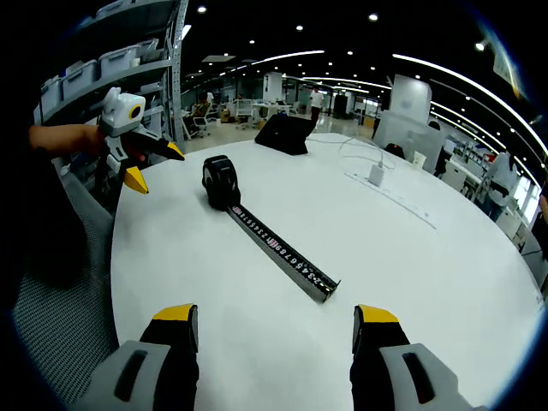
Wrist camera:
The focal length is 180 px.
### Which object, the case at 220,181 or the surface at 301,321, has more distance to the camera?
The case at 220,181.

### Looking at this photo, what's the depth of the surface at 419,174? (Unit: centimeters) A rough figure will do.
58 centimeters, roughly.

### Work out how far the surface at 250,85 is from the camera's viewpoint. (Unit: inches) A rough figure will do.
194 inches.

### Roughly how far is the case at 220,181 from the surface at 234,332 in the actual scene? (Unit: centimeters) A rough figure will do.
That's roughly 23 centimeters.

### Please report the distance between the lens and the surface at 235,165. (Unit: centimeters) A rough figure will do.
48 centimeters or so.

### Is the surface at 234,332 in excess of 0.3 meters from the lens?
nope

